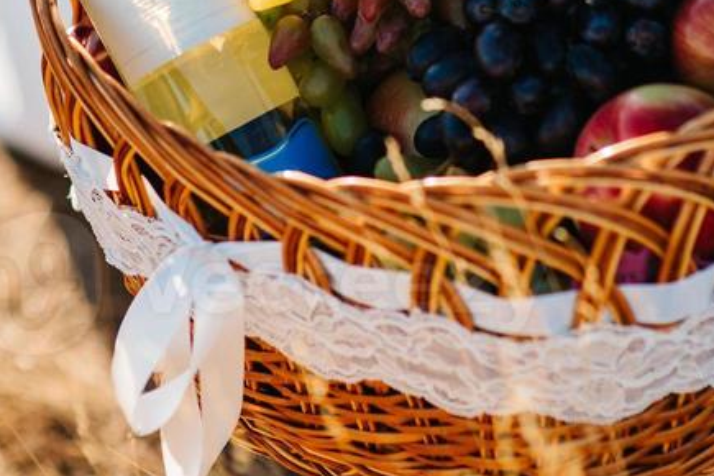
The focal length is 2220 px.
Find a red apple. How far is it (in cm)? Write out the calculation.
Location: (647, 123)
Edges: (634, 87), (700, 258)
Apparent size = √((700 - 634)² + (258 - 87)²) = 183 px
True size ≈ 8.1 cm
Distance from the camera = focal length · true size / apparent size = 2220 · 8.1 / 183 = 98.3 cm
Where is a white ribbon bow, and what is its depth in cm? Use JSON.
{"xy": [187, 371], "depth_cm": 99.1}
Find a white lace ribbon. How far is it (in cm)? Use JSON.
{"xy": [412, 340], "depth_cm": 95.2}
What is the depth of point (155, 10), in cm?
105.0
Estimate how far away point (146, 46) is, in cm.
105.3
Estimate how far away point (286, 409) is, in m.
1.034
